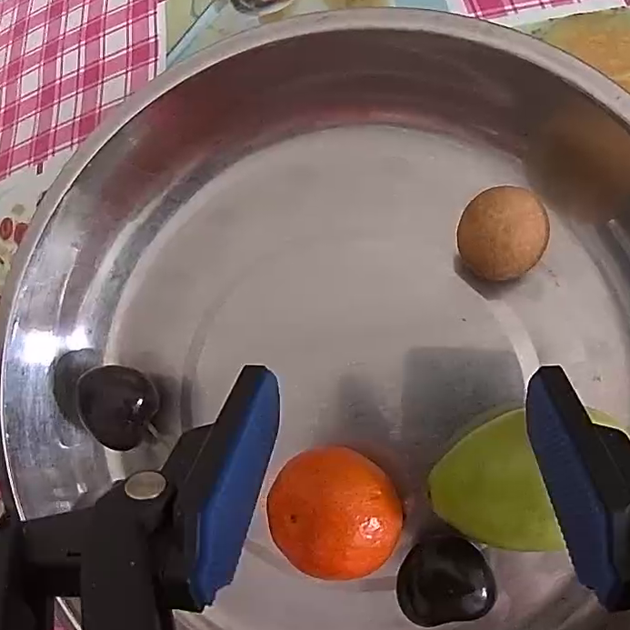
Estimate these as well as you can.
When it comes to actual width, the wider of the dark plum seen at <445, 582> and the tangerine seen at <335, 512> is the tangerine.
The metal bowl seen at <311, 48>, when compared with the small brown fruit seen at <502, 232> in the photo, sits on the left.
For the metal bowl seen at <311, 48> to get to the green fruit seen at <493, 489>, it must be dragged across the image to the right.
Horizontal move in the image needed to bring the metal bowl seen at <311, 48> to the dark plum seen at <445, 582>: right.
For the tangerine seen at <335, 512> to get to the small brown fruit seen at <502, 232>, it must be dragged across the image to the right.
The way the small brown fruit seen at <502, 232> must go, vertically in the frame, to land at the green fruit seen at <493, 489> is down.
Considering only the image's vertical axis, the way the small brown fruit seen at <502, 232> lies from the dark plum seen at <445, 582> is up.
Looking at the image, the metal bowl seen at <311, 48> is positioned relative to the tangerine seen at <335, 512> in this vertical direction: up.
